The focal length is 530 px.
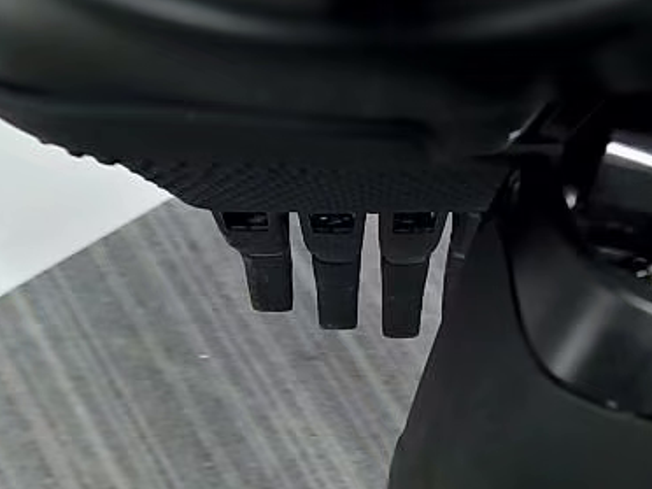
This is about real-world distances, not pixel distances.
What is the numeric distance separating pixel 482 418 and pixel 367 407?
54.0cm

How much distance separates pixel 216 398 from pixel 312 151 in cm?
57.0

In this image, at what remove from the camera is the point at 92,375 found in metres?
0.605

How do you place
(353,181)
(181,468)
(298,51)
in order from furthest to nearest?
(181,468) > (353,181) > (298,51)

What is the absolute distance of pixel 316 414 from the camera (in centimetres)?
58.0

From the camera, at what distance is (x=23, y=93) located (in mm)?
65

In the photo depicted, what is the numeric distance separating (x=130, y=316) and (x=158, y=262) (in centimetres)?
7.1

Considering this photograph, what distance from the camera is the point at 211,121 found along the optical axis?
6.6 centimetres

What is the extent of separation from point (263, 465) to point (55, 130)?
0.558 m

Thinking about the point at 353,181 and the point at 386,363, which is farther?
the point at 386,363

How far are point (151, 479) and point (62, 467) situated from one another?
9.7 centimetres

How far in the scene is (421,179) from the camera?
7.5 cm

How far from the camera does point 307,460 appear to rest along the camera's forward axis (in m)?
0.562

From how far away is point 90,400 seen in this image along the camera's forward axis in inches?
23.44

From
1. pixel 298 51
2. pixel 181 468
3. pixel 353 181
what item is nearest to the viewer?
pixel 298 51

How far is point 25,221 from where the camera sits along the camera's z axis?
61.1 centimetres

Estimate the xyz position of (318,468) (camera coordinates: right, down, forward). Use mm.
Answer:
(-9, 246, 559)

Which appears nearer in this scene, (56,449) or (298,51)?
(298,51)

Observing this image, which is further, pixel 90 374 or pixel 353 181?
pixel 90 374

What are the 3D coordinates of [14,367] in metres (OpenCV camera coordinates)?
(-0.343, 0.139, 0.613)

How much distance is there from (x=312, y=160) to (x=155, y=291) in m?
0.605

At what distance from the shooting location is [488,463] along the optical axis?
2.57 inches

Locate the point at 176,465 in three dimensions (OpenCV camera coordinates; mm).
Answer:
(-162, 240, 566)
